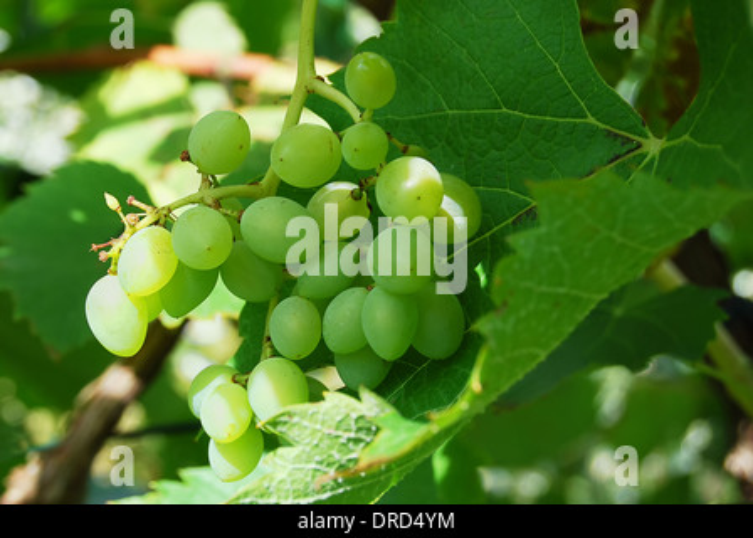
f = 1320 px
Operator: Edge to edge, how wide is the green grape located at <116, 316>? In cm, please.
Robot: 1.4
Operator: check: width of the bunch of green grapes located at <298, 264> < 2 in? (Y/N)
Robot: N
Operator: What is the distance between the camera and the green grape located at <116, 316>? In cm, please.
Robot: 30.0
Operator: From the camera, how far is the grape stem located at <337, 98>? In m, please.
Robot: 0.313
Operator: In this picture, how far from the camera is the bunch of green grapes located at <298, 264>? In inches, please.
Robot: 12.4
